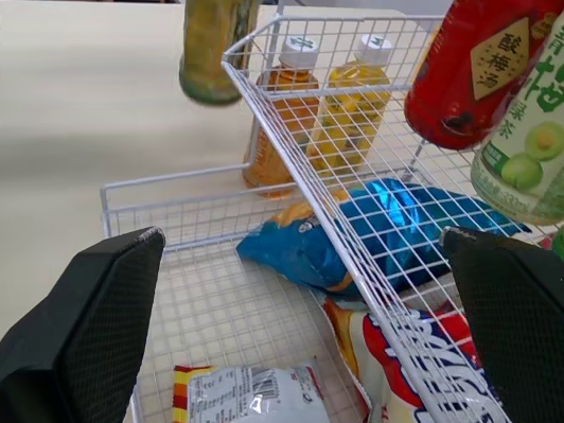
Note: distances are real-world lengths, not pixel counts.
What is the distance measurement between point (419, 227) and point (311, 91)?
11.7cm

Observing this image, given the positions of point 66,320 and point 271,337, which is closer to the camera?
point 66,320

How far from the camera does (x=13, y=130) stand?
0.406m

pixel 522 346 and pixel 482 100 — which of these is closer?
pixel 522 346

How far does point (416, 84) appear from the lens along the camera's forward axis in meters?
0.260

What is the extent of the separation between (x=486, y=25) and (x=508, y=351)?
0.192 meters

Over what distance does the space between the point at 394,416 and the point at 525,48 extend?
202mm

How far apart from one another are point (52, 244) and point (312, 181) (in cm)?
24.2

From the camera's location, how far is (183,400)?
250 millimetres

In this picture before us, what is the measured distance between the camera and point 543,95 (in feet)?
0.600

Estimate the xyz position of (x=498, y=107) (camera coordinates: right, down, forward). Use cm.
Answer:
(12.5, -6.0, 23.7)

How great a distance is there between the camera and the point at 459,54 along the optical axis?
227 millimetres

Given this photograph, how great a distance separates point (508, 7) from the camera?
20.0cm

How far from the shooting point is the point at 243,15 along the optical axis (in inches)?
11.94

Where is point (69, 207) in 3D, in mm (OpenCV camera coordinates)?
(-185, -4, 353)

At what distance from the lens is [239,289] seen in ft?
1.081

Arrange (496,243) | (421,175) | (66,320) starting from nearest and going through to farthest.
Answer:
(66,320)
(496,243)
(421,175)

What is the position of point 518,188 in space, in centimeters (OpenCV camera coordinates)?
(11.6, -1.1, 20.3)

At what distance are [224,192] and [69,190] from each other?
0.139 meters

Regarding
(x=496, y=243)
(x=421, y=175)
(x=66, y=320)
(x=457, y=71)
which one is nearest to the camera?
(x=66, y=320)

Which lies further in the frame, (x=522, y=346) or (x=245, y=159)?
(x=245, y=159)

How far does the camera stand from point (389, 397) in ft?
0.747

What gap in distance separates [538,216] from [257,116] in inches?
5.86
